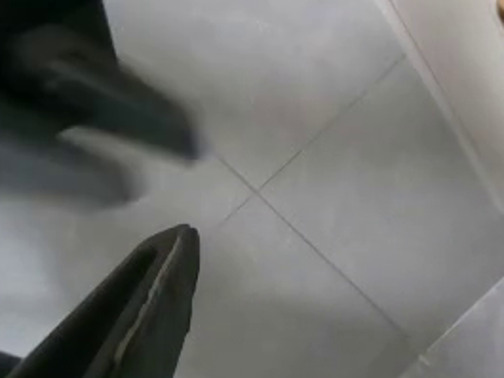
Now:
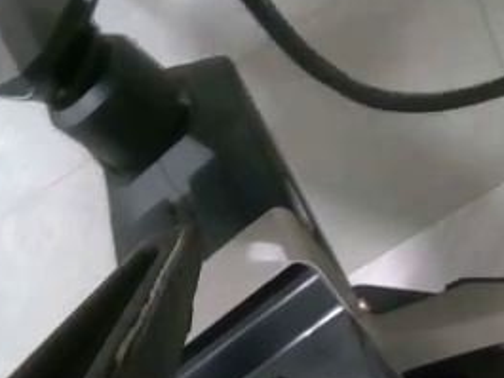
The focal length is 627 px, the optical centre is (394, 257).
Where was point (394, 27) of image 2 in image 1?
[227, 285]
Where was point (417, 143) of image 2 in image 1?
[290, 371]
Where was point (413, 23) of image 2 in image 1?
[246, 277]
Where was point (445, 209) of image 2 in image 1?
out of view
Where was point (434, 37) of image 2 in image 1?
[272, 281]
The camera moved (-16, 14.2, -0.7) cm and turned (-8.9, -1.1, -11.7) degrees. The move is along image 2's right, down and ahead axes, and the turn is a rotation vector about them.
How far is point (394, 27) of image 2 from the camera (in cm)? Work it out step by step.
Same point in image 1: (227, 285)
Lens distortion: small
Without the rotation = (227, 285) rotated by (8.9, 1.1, 11.7) degrees = (246, 155)
Disparity in x = 246 - 394 = -148 px
Pixels from centre = 246 - 394 = -148 px
Depth = (focal length * move right - pixels from centre * move ahead) / disparity = (627 * (-16) - (-148) * (-0.7)) / (-148) = (-10032 - 103.6) / (-148) = -10135.6 / (-148) = 68.5 cm
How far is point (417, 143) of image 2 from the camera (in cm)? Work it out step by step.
Same point in image 1: (290, 371)
Lens distortion: small
Without the rotation = (290, 371) rotated by (8.9, 1.1, 11.7) degrees = (293, 251)
Disparity in x = 293 - 417 = -124 px
Pixels from centre = 293 - 394 = -101 px
Depth = (focal length * move right - pixels from centre * move ahead) / disparity = (627 * (-16) - (-101) * (-0.7)) / (-124) = (-10032 - 70.7) / (-124) = -10102.7 / (-124) = 81.5 cm
